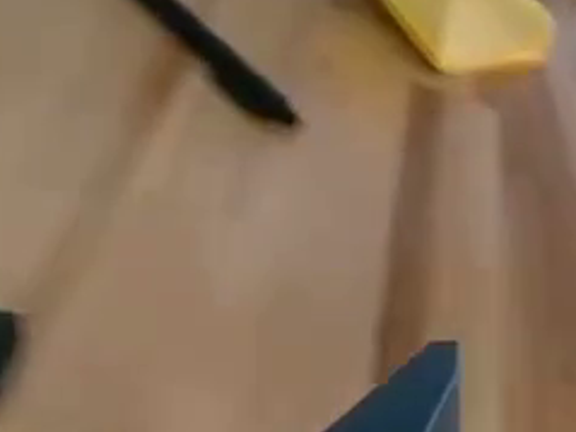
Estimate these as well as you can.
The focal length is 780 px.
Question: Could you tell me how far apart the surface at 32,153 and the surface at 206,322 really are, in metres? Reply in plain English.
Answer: Taking depth into account, the surface at 32,153 and the surface at 206,322 are 0.082 m apart.

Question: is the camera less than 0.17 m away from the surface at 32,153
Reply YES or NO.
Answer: NO

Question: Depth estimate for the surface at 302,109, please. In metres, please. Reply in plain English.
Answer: Looking through the camera, the surface at 302,109 is about 0.323 m away.

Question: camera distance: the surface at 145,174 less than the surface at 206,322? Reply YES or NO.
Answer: NO

